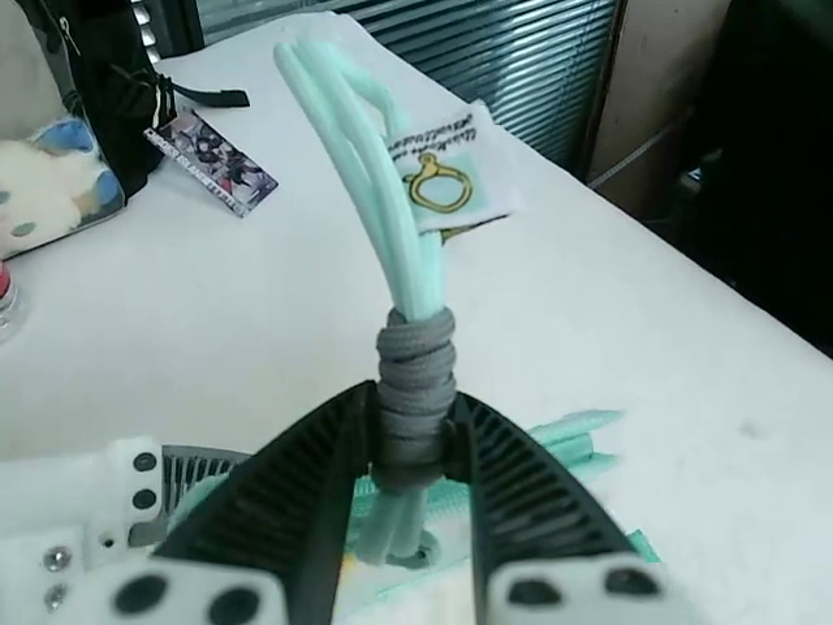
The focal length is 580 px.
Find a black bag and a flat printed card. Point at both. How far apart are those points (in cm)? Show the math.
Black bag: pixel (98, 78), depth ~ 41.4 cm
Flat printed card: pixel (210, 156), depth ~ 46.6 cm
Gap in the image plane ~ 7.3 cm
Depth gap = 46.6 - 41.4 = 5.2 cm
Distance = sqrt(gap in the image plane**2 + depth gap**2) = sqrt(7.3**2 + 5.2**2) = 9.0 cm
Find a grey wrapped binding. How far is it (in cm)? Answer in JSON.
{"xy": [414, 358], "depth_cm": 12.3}
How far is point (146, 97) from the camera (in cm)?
45.1
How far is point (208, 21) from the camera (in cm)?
64.6
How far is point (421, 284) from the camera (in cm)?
12.3
